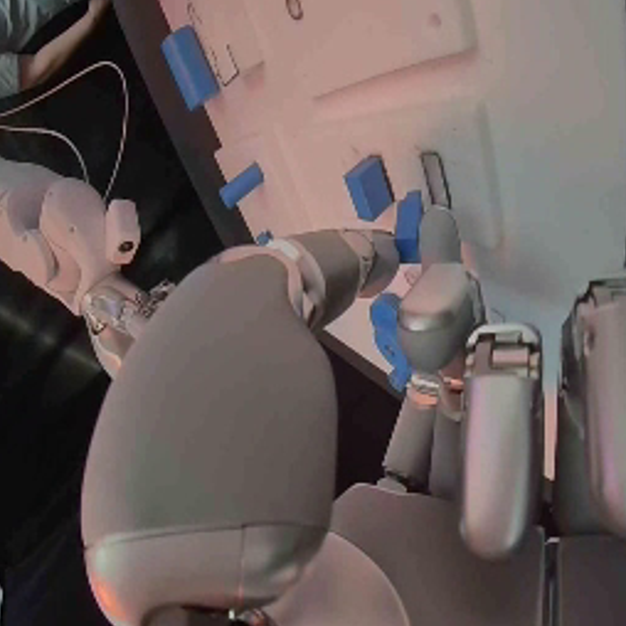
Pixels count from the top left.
Query: From where the camera sits, does the point at 85,267 lie nearer than the point at 516,262? Answer yes or no.
Result: no
Query: From where the camera sits, does the point at 395,168 lie nearer than the point at 370,8? Answer yes or no.
Result: no
Query: From where the camera sits, does the point at 412,97 lie nearer than the point at 540,75? Answer yes or no.
Result: no
Query: How far off is the point at 237,70 from whoever took this picture?
Result: 20.3 cm
Query: So how far is the point at 540,75 from the point at 395,168?
Result: 8.1 cm
